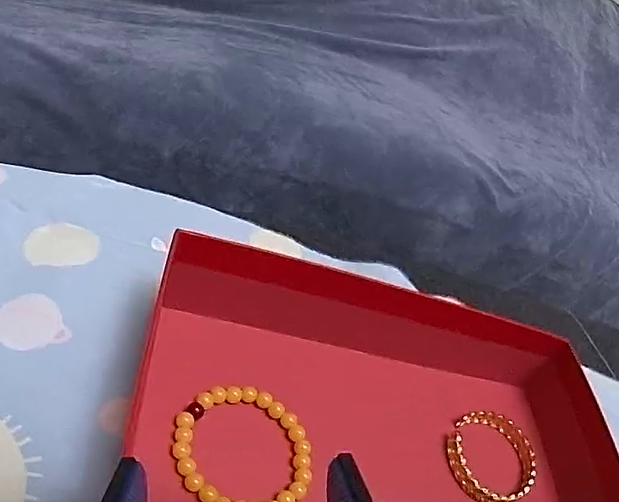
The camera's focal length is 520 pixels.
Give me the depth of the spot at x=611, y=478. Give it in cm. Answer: about 21.9 cm
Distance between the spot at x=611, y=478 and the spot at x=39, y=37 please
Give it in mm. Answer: about 824 mm
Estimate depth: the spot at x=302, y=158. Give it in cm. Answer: about 74.6 cm
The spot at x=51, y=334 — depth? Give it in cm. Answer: about 21.4 cm
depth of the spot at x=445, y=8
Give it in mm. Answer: about 1064 mm
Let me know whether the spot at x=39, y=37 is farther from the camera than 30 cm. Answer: yes
